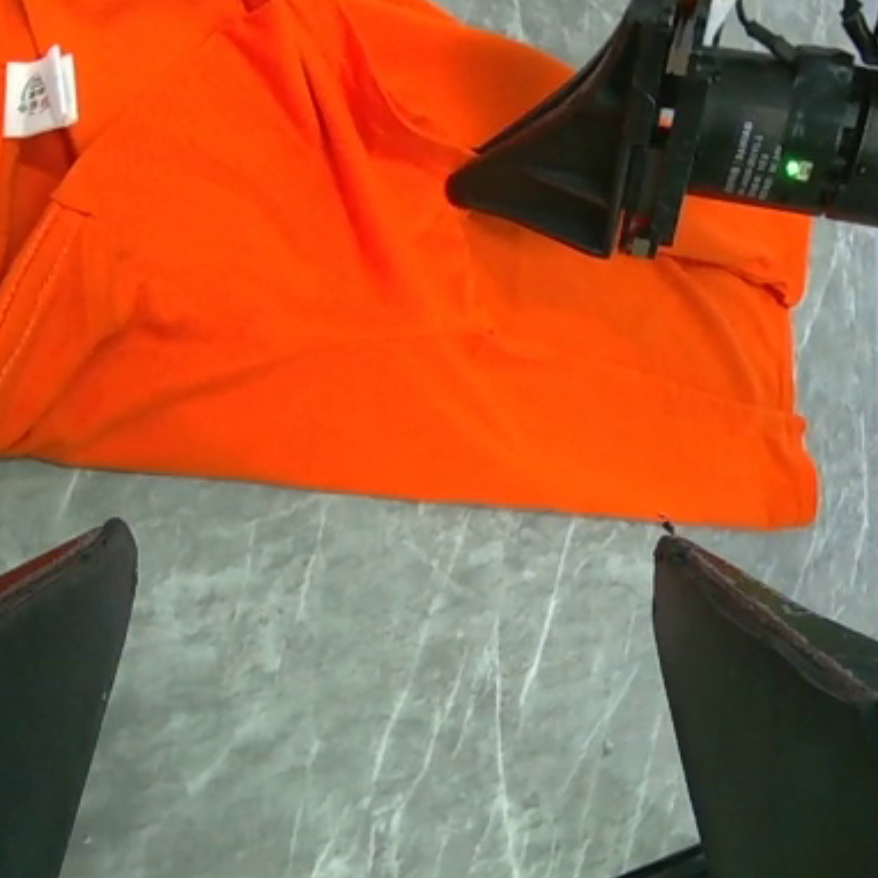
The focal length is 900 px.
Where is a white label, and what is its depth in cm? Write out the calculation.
Location: (44, 83)
Edge pixels: (40, 60), (40, 132)
Apparent span = 132 − 60 = 72 px
Real span ≈ 2.2 cm
Depth = focal length × real span / apparent span = 900 × 2.2 / 72 = 27.5 cm
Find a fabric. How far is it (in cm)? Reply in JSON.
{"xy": [217, 279], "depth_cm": 32.9}
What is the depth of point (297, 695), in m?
0.36
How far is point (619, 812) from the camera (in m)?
0.51
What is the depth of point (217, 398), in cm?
32.8
